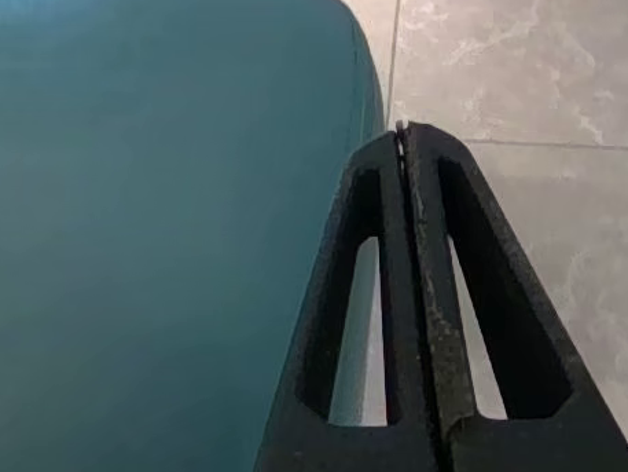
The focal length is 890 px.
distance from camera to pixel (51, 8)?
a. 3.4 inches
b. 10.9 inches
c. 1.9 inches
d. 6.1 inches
b
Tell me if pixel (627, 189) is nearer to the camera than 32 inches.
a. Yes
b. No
b
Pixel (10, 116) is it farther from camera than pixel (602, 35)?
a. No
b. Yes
a
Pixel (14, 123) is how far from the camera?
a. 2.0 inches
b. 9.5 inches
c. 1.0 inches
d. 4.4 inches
b
